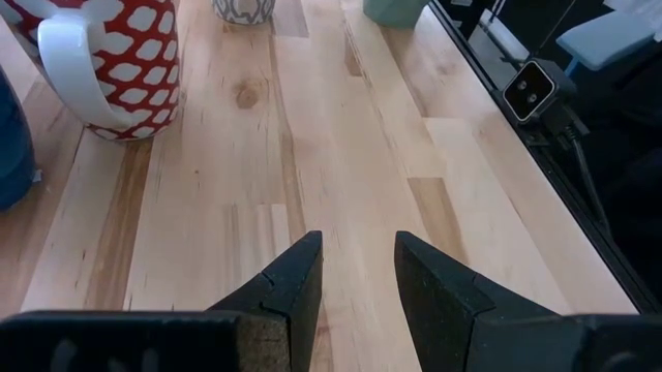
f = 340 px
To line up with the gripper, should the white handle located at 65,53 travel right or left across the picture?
Right

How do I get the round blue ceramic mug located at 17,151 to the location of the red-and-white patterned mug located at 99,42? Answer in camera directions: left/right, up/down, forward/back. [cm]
5.9 cm right, 5.1 cm up, 1.9 cm back

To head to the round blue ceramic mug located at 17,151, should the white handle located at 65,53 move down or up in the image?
Down

